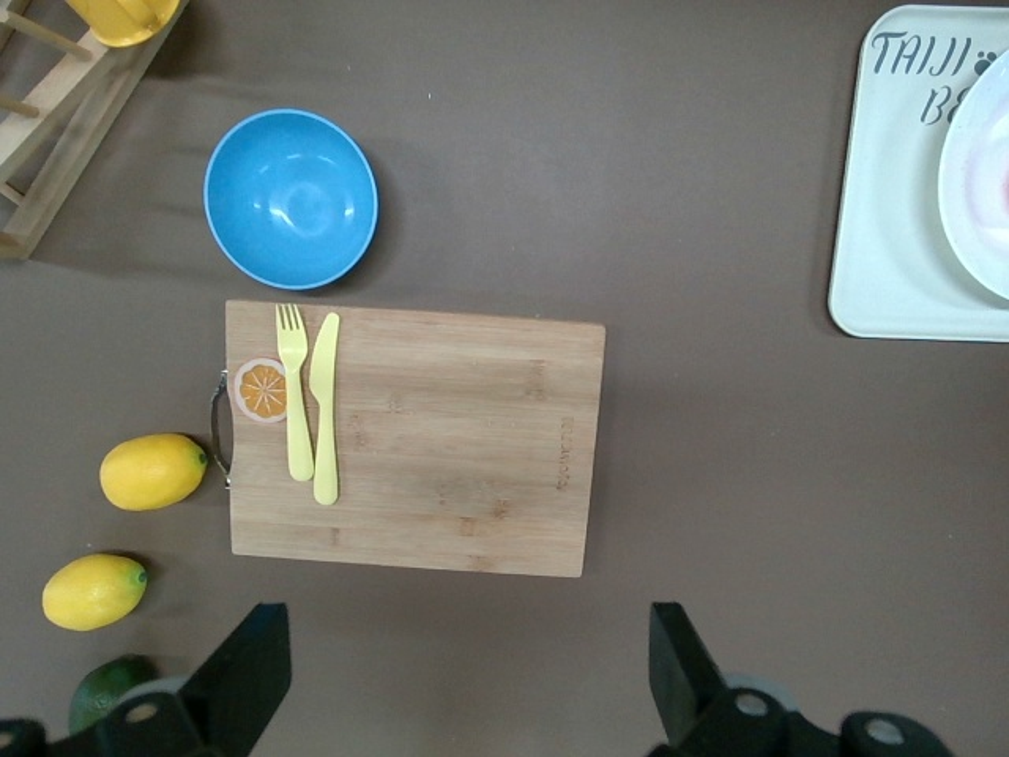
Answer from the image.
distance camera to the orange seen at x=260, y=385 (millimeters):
534
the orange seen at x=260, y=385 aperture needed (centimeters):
4.4
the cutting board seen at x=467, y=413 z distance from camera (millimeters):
541
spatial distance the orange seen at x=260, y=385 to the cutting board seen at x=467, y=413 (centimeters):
18.2
